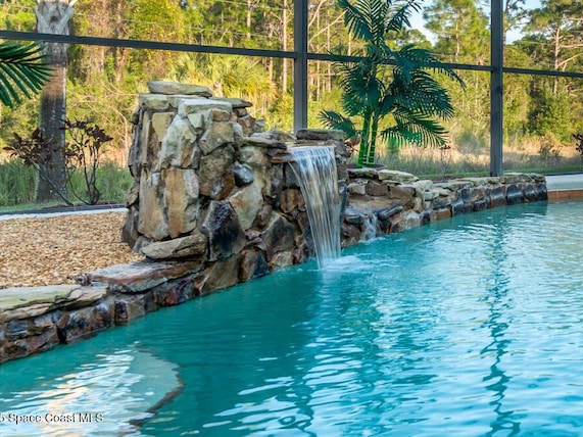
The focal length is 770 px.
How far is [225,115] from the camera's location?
19.4ft

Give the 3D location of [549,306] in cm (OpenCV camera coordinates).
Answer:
(161, 55, 481)

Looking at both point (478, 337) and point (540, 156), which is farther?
point (540, 156)

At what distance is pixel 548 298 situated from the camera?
16.5 feet

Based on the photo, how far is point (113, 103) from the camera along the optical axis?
1013cm

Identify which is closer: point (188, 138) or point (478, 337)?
point (478, 337)

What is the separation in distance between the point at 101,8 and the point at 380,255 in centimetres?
561

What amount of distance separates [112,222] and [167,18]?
466 cm

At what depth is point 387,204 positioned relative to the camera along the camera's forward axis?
8.85m

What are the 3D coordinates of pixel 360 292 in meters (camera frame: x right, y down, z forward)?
(0.49, 0.52, 5.45)

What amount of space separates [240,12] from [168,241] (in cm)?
694

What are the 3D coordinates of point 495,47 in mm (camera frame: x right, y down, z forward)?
(3417, -2862, 12934)

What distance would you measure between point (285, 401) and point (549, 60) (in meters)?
14.3

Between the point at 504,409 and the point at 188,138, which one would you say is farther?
the point at 188,138

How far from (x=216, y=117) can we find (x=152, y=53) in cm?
497

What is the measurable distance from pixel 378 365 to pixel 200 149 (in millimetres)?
2566

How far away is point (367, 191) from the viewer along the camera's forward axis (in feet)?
30.4

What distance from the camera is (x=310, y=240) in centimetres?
695

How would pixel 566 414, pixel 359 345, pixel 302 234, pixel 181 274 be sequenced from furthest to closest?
pixel 302 234 → pixel 181 274 → pixel 359 345 → pixel 566 414

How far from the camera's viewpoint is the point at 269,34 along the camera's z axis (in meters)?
11.8

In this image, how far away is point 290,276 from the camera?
6219mm

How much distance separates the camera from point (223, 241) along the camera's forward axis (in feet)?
18.9

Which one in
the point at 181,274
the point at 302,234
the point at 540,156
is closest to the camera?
the point at 181,274
